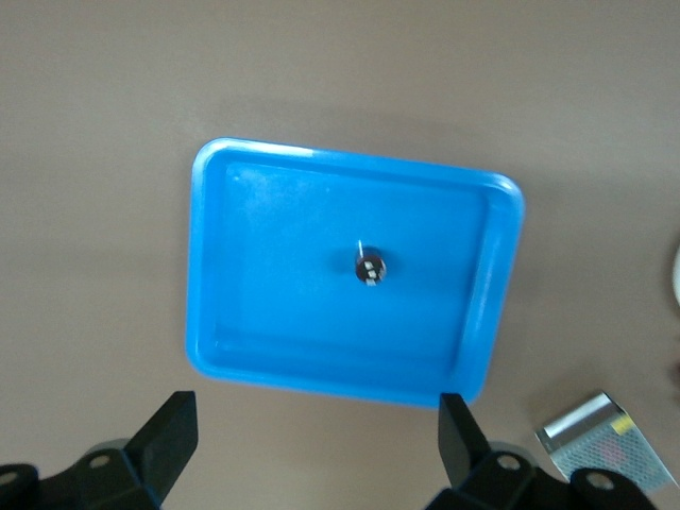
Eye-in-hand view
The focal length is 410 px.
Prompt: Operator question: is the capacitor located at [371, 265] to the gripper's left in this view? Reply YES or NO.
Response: NO

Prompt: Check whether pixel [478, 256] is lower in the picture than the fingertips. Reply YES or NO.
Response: NO

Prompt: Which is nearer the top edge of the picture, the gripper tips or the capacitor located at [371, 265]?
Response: The capacitor located at [371, 265]

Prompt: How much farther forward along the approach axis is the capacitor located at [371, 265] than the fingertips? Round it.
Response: Roughly 25 cm

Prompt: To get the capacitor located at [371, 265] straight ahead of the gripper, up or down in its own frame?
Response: Up

